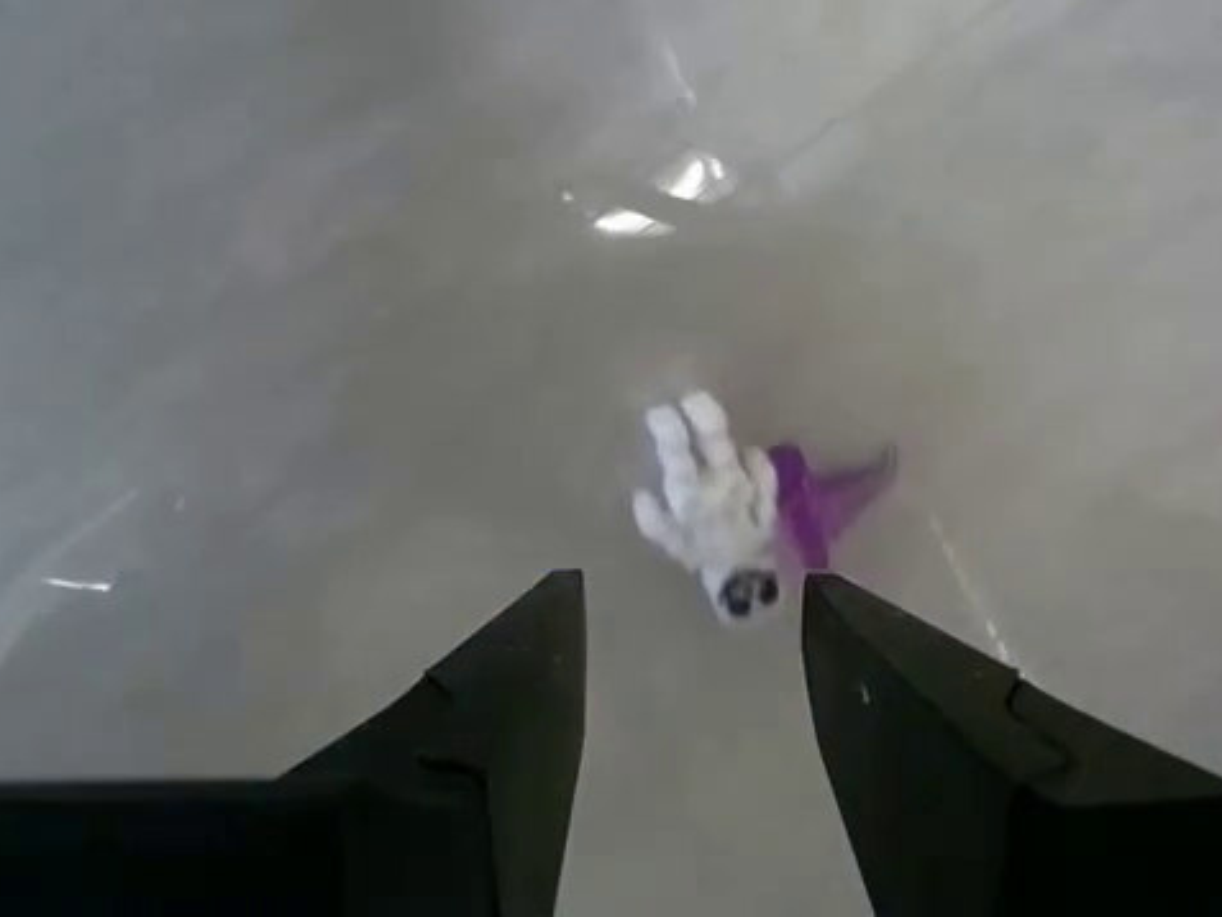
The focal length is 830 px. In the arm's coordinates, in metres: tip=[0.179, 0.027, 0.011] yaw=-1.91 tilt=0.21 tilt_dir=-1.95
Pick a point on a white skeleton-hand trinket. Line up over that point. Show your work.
White skeleton-hand trinket: pixel (710, 508)
Spot straight below the gripper: (674, 566)
Error right in the picture ≈ 0.004 m
Error up in the picture ≈ 0.010 m
Picture right, in the arm's axes = (cos(yaw), sin(yaw)) = (cos(-1.91), sin(-1.91)) = (-0.333, -0.943)
Picture up, in the arm's axes = (-sin(yaw), cos(yaw)) = (0.943, -0.333)
Move = error right × picture right + error up × picture up = 0.004 × (-0.333, -0.943) + 0.010 × (0.943, -0.333) = (0.008, -0.007) m
New position = tip + move = (0.179, 0.027) + (0.008, -0.007) = (0.187, 0.020) m
Distance to move = √(0.008² + (-0.007)²) = 0.011 m
Lined up before moving (within 0.02 m)? 0.011 < 0.02, so yes
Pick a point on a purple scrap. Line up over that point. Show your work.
Purple scrap: pixel (823, 498)
Spot straight below the gripper: (674, 566)
Error right in the picture ≈ 0.026 m
Error up in the picture ≈ 0.006 m
Picture right, in the arm's axes = (cos(yaw), sin(yaw)) = (cos(-1.91), sin(-1.91)) = (-0.333, -0.943)
Picture up, in the arm's axes = (-sin(yaw), cos(yaw)) = (0.943, -0.333)
Move = error right × picture right + error up × picture up = 0.026 × (-0.333, -0.943) + 0.006 × (0.943, -0.333) = (-0.003, -0.027) m
New position = tip + move = (0.179, 0.027) + (-0.003, -0.027) = (0.176, 0.000) m
Distance to move = √((-0.003)² + (-0.027)²) = 0.027 m
Lined up before moving (within 0.02 m)? 0.027 ≥ 0.02, so no
